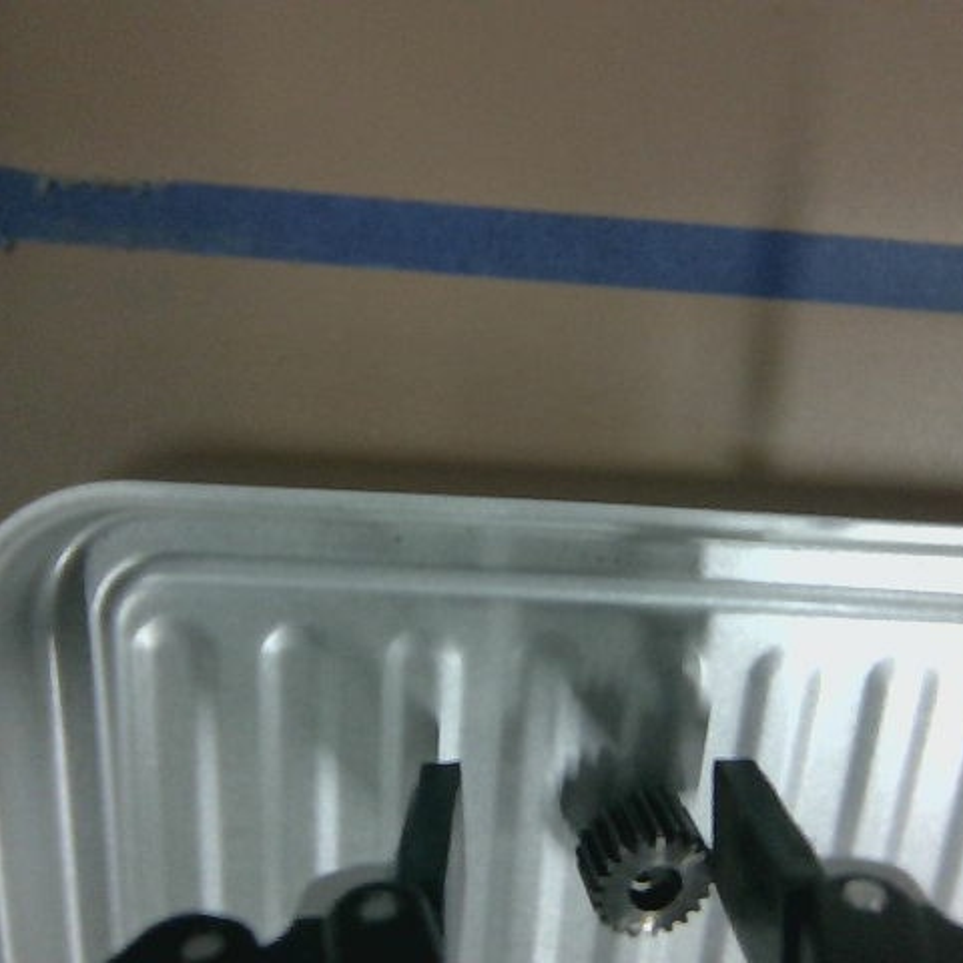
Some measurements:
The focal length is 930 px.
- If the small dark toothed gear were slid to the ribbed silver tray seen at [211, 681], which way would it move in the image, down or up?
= up
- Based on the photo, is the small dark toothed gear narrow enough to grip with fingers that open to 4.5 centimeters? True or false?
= True.
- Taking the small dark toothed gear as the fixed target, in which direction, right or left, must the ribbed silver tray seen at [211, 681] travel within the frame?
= right
